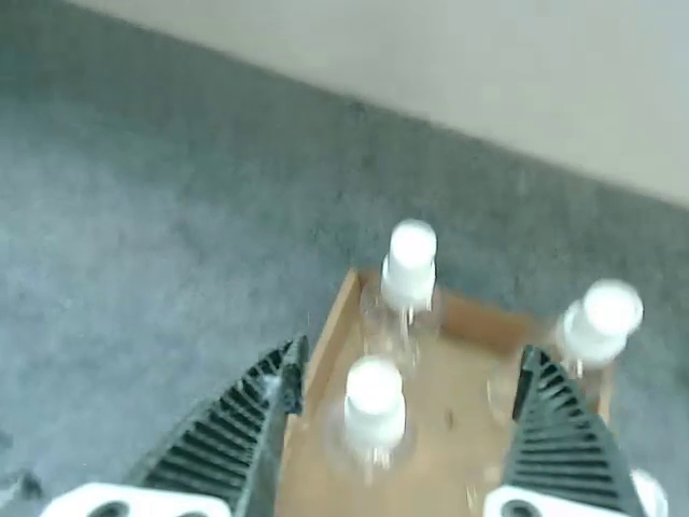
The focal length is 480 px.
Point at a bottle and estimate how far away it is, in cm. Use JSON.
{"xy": [401, 304], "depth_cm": 21.5}
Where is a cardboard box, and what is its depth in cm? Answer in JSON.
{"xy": [453, 467], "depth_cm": 27.2}
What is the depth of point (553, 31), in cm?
30.8
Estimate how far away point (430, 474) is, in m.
0.270
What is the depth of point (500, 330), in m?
0.291
